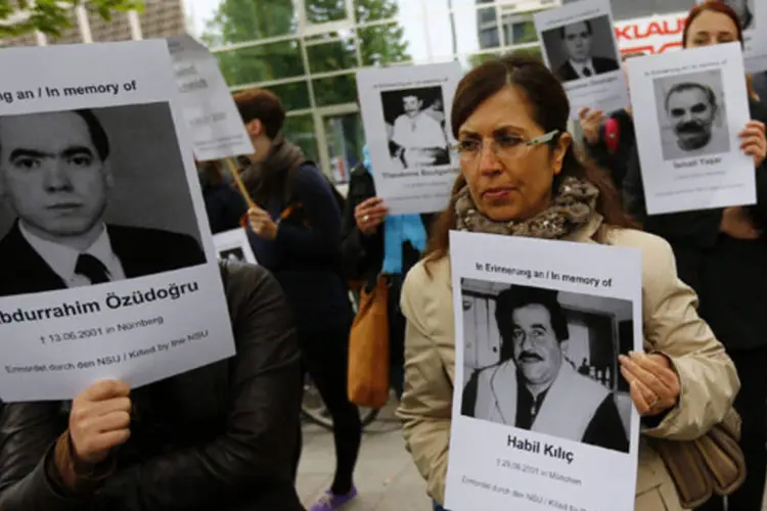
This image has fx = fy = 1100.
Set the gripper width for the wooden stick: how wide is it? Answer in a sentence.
That'd be about 2 centimetres.
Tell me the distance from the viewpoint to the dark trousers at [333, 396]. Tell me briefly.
About 403 centimetres.
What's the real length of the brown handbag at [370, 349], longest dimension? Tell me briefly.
About 39 centimetres, I think.
